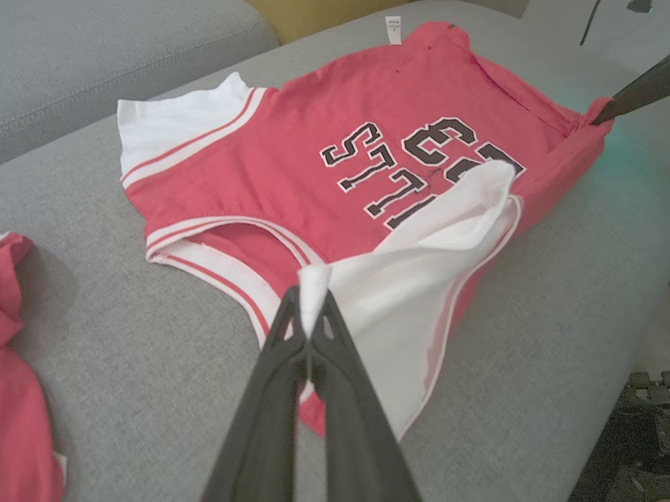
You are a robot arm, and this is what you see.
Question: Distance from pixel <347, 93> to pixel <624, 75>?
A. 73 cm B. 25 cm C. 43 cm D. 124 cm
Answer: C.

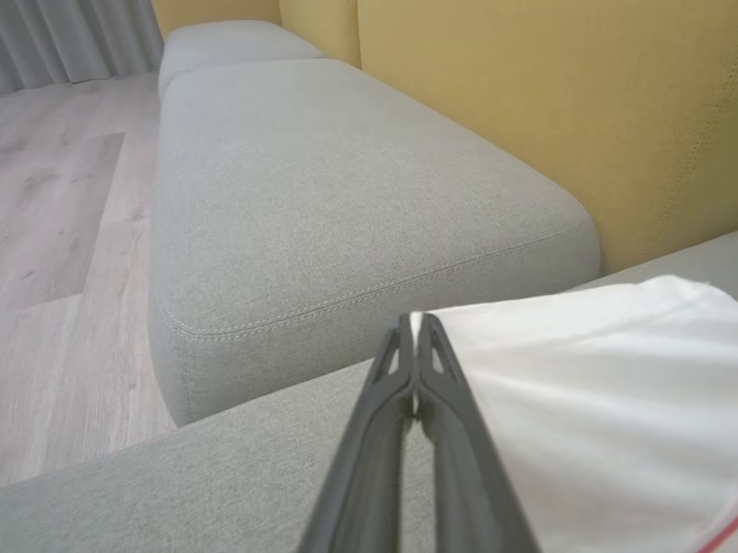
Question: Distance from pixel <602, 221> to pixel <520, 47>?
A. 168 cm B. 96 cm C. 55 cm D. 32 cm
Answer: D.

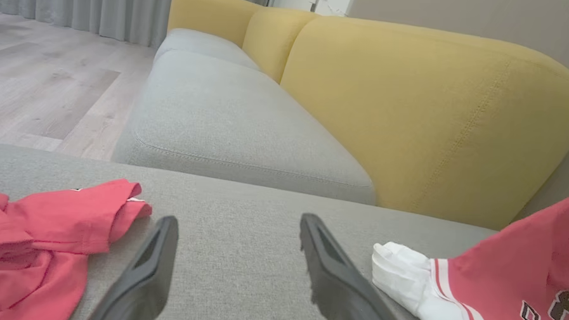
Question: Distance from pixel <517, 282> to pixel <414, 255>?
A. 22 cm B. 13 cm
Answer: B.

